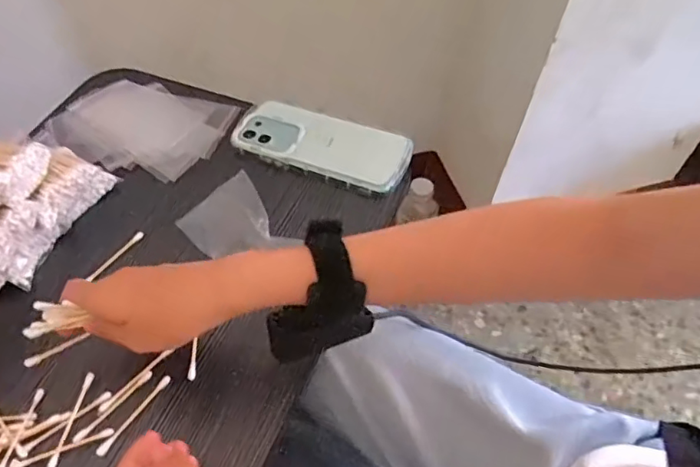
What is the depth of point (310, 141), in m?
0.519
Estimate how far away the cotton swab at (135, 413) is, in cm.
39.8
